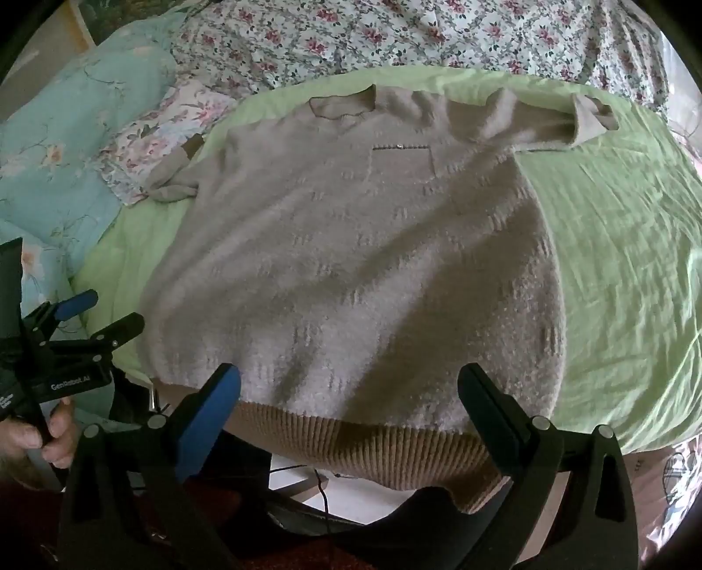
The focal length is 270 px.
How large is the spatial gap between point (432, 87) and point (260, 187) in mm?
384

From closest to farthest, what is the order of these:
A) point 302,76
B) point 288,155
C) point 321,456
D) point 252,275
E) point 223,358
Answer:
point 321,456
point 223,358
point 252,275
point 288,155
point 302,76

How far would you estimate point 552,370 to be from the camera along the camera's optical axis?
12.9cm

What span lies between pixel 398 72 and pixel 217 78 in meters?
0.53

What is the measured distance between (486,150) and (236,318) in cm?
34.9

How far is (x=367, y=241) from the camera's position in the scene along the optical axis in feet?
0.85

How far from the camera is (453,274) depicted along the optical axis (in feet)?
0.67

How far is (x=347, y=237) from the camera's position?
0.873ft

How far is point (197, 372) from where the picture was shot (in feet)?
0.77

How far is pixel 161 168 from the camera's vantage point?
0.49 meters

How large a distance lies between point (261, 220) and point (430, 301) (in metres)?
0.22

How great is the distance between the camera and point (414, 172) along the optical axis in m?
0.30

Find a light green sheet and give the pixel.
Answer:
(622,245)

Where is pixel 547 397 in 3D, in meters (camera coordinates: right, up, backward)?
(0.123, -0.067, -0.123)

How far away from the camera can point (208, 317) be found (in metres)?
0.26

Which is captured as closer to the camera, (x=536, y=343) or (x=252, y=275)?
(x=536, y=343)

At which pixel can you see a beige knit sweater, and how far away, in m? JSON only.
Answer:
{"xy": [351, 262], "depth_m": 0.247}

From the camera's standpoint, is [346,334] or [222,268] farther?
[222,268]

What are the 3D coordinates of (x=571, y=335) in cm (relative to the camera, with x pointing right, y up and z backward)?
(15.7, -3.3, -14.0)
